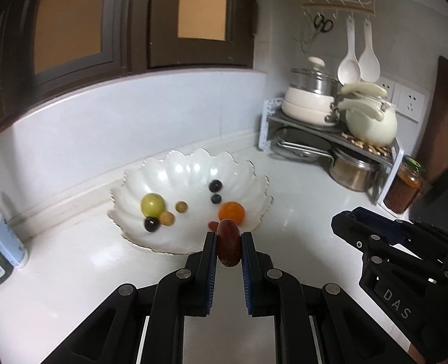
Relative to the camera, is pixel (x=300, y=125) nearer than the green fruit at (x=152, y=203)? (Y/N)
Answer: N
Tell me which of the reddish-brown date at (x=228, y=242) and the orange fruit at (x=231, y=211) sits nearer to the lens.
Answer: the reddish-brown date
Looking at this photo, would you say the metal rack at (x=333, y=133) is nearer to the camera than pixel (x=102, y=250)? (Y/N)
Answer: N
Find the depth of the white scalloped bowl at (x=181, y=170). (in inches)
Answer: ~16.7 inches
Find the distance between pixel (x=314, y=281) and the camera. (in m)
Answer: ~0.240 meters
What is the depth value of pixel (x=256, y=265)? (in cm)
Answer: ~8.4 centimeters
